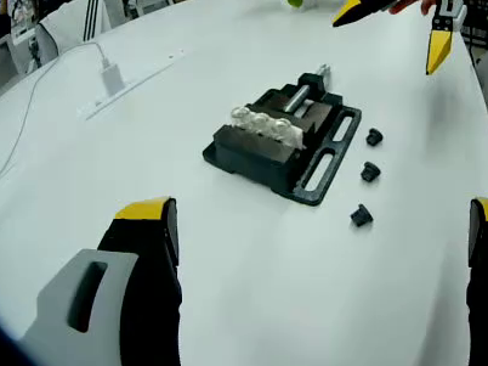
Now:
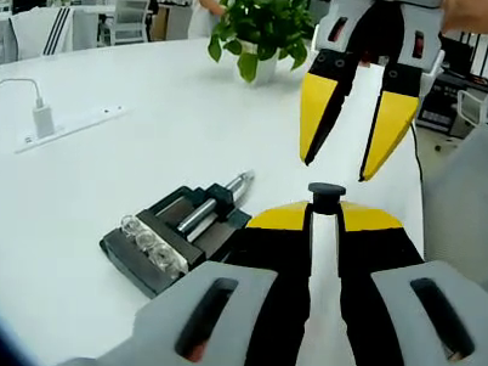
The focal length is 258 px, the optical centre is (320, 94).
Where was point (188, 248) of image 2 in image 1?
[300, 121]
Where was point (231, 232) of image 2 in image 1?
[330, 108]
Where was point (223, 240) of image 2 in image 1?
[326, 113]
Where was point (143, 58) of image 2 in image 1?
[188, 11]
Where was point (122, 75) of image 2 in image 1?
[172, 29]
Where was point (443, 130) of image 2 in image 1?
[482, 44]
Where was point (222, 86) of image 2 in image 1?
[272, 15]
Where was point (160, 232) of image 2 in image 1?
[271, 114]
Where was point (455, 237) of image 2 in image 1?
out of view
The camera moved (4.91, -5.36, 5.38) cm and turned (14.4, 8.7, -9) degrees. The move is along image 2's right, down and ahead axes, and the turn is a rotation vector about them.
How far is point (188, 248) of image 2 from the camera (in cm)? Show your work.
Match in image 1: (300, 121)
Lens distortion: too large to triangulate
Estimated depth ≈ 16.8 cm
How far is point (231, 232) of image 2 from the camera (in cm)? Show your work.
Match in image 1: (330, 108)
Lens distortion: too large to triangulate
Estimated depth ≈ 22.2 cm
